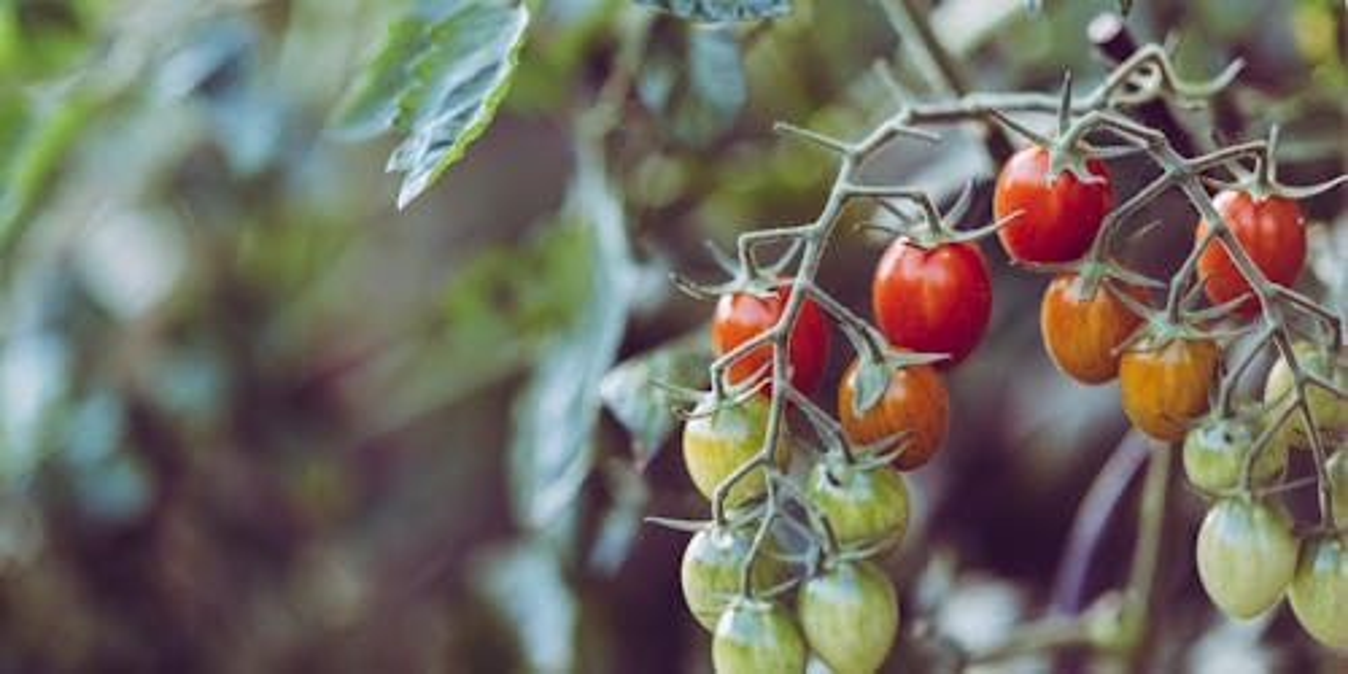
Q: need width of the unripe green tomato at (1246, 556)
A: approximately 2.1 cm
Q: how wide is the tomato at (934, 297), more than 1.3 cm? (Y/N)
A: Y
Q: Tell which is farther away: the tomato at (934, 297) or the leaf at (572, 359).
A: the leaf
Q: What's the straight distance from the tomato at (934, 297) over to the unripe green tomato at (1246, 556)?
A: approximately 9.1 cm
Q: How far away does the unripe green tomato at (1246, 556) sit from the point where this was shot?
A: approximately 63.3 cm
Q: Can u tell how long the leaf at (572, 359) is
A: approximately 11.2 cm
